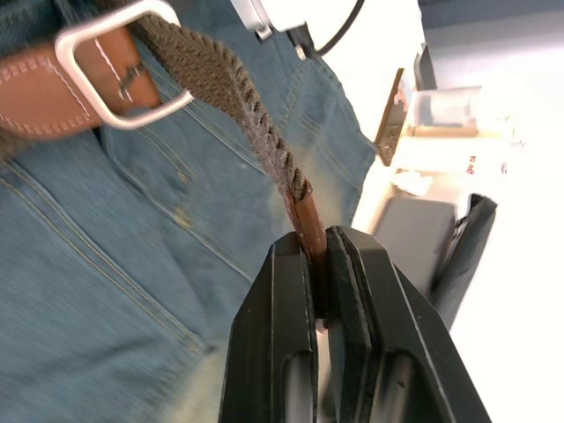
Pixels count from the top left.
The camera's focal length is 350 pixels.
Tell me the distance from the camera to pixel (326,244). (Unit: millimetres) Roughly is fine. Digits only.
81
Now find how far pixel (326,244) is from pixel (368,107). (Unit: millimetres) Roughly is fine. Digits only.
462
hey which is further back, pixel (166,281) or pixel (392,306)
pixel (166,281)
please estimate depth for pixel (152,392)
(Unit: millimetres) Roughly is fine. Digits only.
226
What is the depth value of pixel (136,165)? (Unit: millimetres) Roughly is fine. Digits only.
205
What's the depth to pixel (368,107)? (Unit: millimetres) Roughly is fine. Digits only.
501
